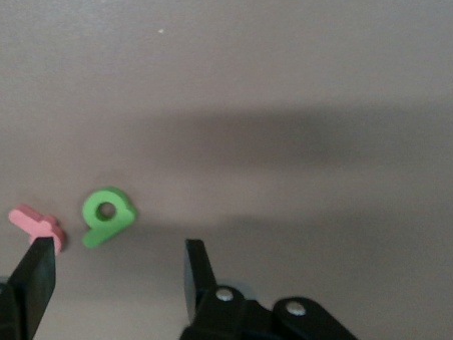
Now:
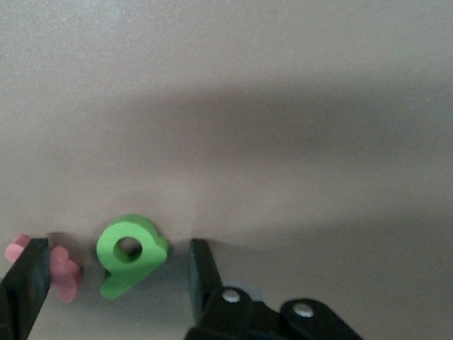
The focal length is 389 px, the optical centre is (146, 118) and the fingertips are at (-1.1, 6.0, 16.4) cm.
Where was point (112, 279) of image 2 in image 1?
[92, 232]
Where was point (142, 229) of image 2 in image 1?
[118, 197]
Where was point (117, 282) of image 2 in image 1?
[96, 235]
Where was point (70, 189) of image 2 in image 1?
[66, 164]
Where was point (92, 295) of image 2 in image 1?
[76, 243]
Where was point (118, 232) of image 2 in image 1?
[100, 198]
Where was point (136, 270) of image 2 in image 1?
[111, 227]
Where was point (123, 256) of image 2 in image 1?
[102, 216]
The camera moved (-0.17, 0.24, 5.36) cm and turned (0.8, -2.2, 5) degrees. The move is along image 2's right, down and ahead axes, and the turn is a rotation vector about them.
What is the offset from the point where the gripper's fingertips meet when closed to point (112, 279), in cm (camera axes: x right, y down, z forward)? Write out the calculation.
In image 1: (92, 232)
Lens distortion: small
Corrected for the turn = (92, 232) rotated by (-0.8, 2.2, -5) degrees = (117, 241)
Disparity in y = 241 - 279 = -38 px
Pixels from centre = 241 - 118 = 123 px
Depth = (focal length * move down - pixels from centre * move ahead) / disparity = (389 * 0.24 - 123 * 5.36) / (-38) = (93.36 - 659.28) / (-38) = -565.92 / (-38) = 14.9 cm
Right of the camera = (x - centre x) * depth / focal length = (112 - 146) * 14.9 / 389 = -1.3 cm
Down from the camera = (y - centre y) * depth / focal length = (279 - 118) * 14.9 / 389 = 6.2 cm
Offset = (right, down, depth) - fingertips = (-1.3, 6.2, 14.9) - (-1.1, 6.0, 16.4) = (-0.2, 0.2, -1.5) cm
Between the fingers? yes
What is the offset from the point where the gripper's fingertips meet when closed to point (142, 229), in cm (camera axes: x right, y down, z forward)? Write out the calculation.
In image 1: (118, 197)
Lens distortion: small
Corrected for the turn = (118, 197) rotated by (-0.8, 2.2, -5) degrees = (140, 204)
Disparity in y = 204 - 229 = -25 px
Pixels from centre = 204 - 118 = 86 px
Depth = (focal length * move down - pixels from centre * move ahead) / disparity = (389 * 0.24 - 86 * 5.36) / (-25) = (93.36 - 460.96) / (-25) = -367.6 / (-25) = 14.7 cm
Right of the camera = (x - centre x) * depth / focal length = (142 - 146) * 14.7 / 389 = -0.2 cm
Down from the camera = (y - centre y) * depth / focal length = (229 - 118) * 14.7 / 389 = 4.2 cm
Offset = (right, down, depth) - fingertips = (-0.2, 4.2, 14.7) - (-1.1, 6.0, 16.4) = (0.9, -1.8, -1.7) cm
Between the fingers? no
